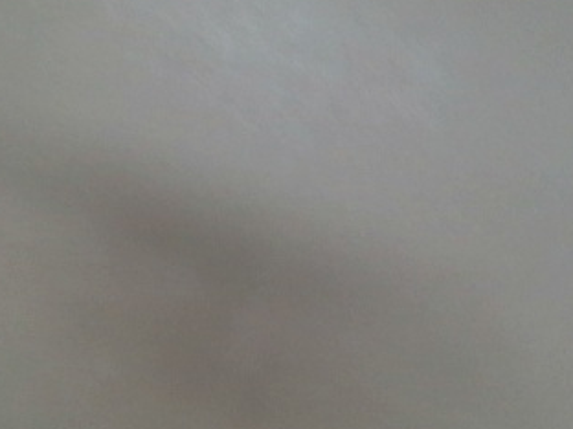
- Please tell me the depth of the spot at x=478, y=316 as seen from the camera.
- The spot at x=478, y=316 appears at a camera distance of 52.4 cm.
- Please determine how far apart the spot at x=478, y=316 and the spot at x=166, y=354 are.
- The 3D distance between the spot at x=478, y=316 and the spot at x=166, y=354 comes to 22.9 cm.
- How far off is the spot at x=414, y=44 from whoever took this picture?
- Along the camera's viewing axis, the spot at x=414, y=44 is 49.2 cm out.
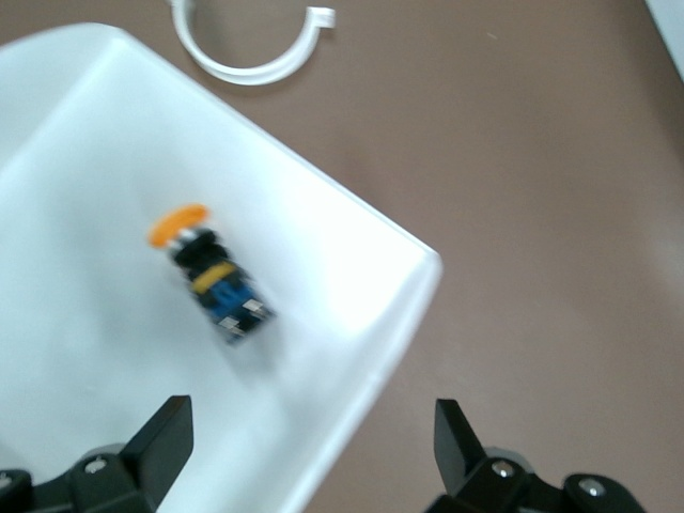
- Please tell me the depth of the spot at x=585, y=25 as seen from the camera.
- The spot at x=585, y=25 appears at a camera distance of 50.3 cm.
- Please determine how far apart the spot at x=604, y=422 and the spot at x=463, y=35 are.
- The 3D distance between the spot at x=604, y=422 and the spot at x=463, y=35 comes to 48.0 cm.
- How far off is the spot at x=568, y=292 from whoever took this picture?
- Along the camera's viewing axis, the spot at x=568, y=292 is 47.3 cm out.
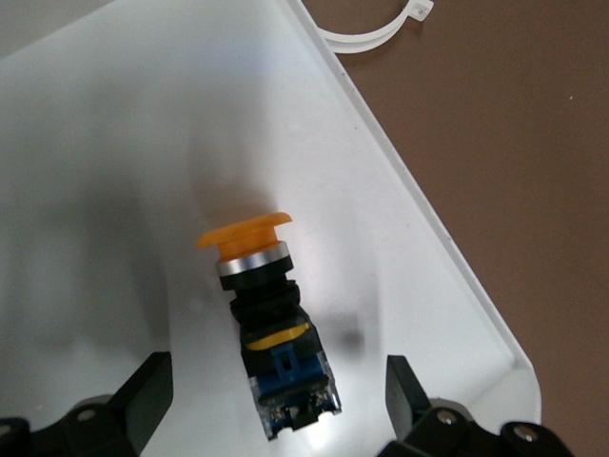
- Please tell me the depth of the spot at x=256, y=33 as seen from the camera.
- The spot at x=256, y=33 appears at a camera distance of 16.8 cm.
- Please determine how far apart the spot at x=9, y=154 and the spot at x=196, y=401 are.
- The 3D distance between the spot at x=9, y=154 and the spot at x=196, y=401 comes to 13.0 cm.
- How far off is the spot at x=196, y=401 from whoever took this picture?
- Along the camera's viewing axis, the spot at x=196, y=401 is 16.3 cm out.
